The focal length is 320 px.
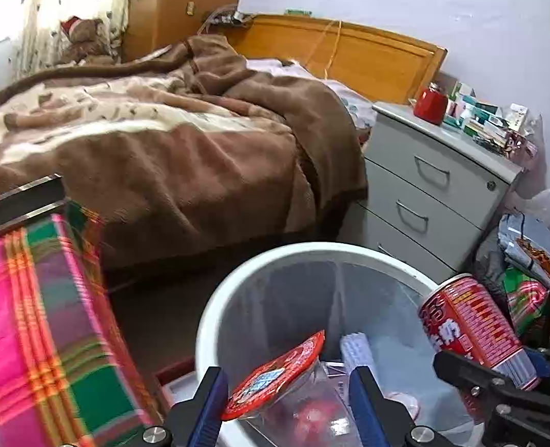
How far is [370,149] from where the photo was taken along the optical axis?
32.02 inches

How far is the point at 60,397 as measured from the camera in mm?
142

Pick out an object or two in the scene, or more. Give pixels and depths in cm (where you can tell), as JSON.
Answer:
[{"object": "clear plastic cup", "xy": [310, 425]}, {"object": "can", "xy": [474, 330], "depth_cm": 14.8}, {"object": "plaid tablecloth", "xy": [38, 343], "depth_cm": 16.9}, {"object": "white trash bin", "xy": [212, 312], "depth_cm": 21.1}]

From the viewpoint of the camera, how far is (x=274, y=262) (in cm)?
27.0

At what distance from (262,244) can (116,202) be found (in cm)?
35.8

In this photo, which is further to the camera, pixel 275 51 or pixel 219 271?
pixel 275 51

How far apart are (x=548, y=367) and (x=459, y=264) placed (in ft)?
2.110

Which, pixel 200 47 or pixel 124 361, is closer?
pixel 124 361

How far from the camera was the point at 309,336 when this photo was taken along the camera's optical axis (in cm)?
33.7

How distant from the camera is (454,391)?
215mm

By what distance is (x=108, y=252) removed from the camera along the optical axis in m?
0.499

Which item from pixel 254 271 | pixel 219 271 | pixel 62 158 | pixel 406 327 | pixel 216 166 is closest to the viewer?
pixel 254 271

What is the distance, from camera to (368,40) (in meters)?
1.086

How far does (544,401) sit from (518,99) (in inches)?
43.77

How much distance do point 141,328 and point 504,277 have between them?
691 mm

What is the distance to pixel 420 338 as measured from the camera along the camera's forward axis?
27.8cm

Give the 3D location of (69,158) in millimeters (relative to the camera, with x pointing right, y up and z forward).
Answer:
(-369, 139, 482)

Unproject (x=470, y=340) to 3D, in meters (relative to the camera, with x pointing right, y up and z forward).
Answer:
(0.112, -0.062, 0.147)
